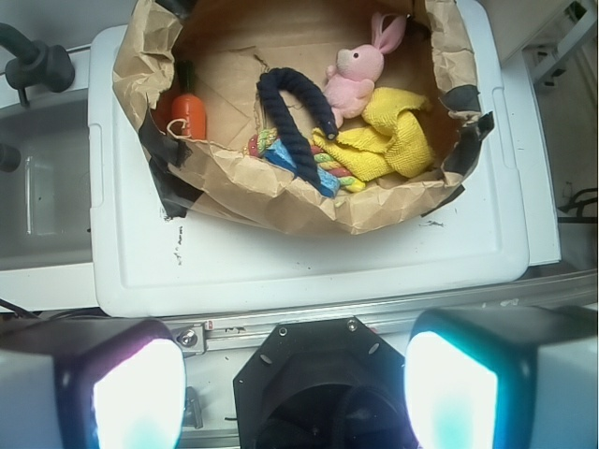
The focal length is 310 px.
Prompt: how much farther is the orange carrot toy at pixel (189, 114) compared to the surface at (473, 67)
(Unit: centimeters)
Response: about 7.7 centimetres

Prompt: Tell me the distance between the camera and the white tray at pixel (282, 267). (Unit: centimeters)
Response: about 28.6 centimetres

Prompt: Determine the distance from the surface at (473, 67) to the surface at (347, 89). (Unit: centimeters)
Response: about 10.1 centimetres

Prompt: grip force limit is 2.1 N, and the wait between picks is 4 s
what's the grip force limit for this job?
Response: the grip force limit is 2.1 N.

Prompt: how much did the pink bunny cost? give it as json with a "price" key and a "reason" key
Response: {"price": null, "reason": "can't tell the price from a photo"}

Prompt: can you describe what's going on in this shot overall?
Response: an open brown paper bag with black tape on it sits on a white plastic surface, holding a pink bunny, a carrot toy, a yellow cloth and some rope toys. there's a grey sink-like basin off to the left. the gripper shows at the bottom, with two brightly glowing parts on either side.

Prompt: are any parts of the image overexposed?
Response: yes, the glowing bits at the bottom

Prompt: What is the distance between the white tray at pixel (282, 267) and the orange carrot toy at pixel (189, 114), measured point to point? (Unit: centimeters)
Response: about 15.9 centimetres

